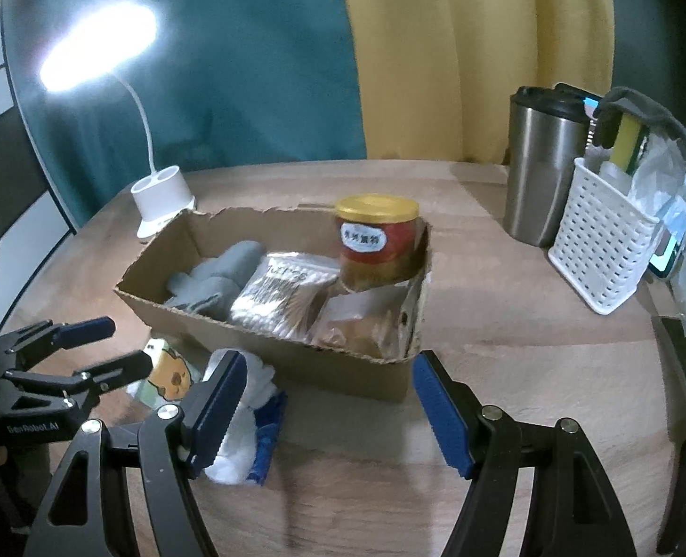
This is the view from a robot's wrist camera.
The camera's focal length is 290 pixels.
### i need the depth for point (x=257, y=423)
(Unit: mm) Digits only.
166

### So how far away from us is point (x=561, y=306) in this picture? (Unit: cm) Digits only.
21

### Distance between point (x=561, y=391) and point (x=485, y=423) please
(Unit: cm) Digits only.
16

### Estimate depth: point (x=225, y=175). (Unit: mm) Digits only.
489

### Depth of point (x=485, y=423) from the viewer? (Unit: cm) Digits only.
7

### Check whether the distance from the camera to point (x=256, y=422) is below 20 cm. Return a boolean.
true

